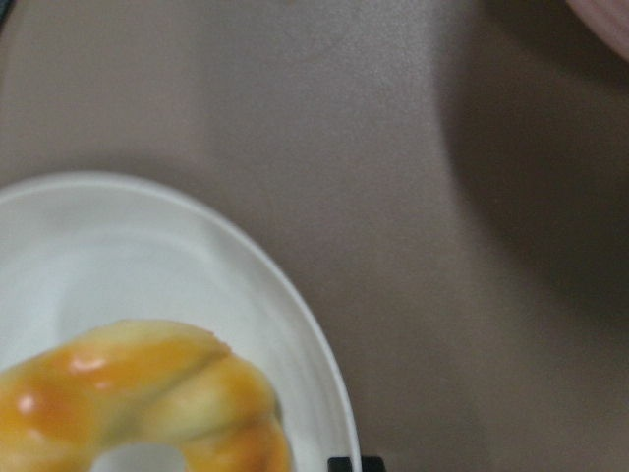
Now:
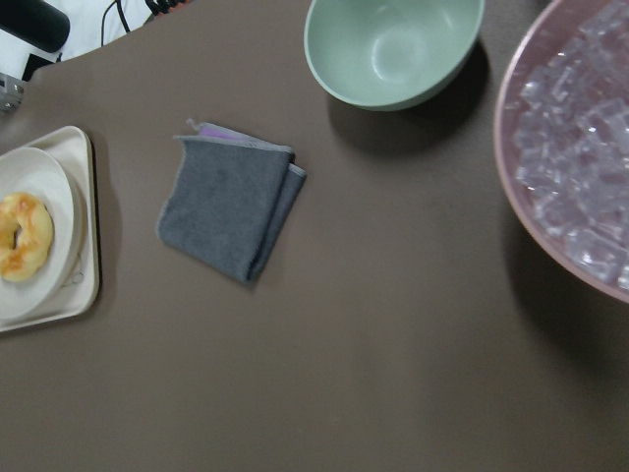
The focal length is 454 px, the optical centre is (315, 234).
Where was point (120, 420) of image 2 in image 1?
out of view
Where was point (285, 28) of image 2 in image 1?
out of view
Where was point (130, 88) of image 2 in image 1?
out of view
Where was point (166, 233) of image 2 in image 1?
out of view
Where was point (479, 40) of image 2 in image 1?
out of view
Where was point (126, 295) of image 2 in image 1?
out of view
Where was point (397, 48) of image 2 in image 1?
out of view
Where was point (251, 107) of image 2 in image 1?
out of view
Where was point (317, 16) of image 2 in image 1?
out of view
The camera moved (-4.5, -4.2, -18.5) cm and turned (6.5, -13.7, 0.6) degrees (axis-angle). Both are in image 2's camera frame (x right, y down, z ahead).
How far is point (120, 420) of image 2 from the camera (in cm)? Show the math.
In image 1: out of view, so can't triangulate
Depth: about 45.0 cm
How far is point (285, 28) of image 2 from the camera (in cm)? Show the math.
In image 1: out of view, so can't triangulate
Depth: about 43.3 cm
